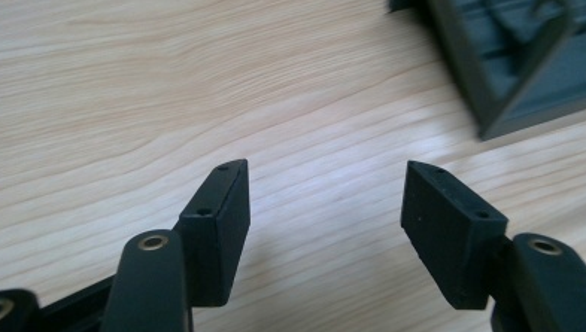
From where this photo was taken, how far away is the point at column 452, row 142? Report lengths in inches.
about 5.5 inches
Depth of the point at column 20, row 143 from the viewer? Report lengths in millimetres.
about 141 millimetres
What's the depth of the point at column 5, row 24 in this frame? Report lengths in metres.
about 0.178 metres
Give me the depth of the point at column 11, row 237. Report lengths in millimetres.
about 122 millimetres
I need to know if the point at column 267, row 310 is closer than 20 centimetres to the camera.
yes
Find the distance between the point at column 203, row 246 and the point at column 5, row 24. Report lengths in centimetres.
about 19.9 centimetres
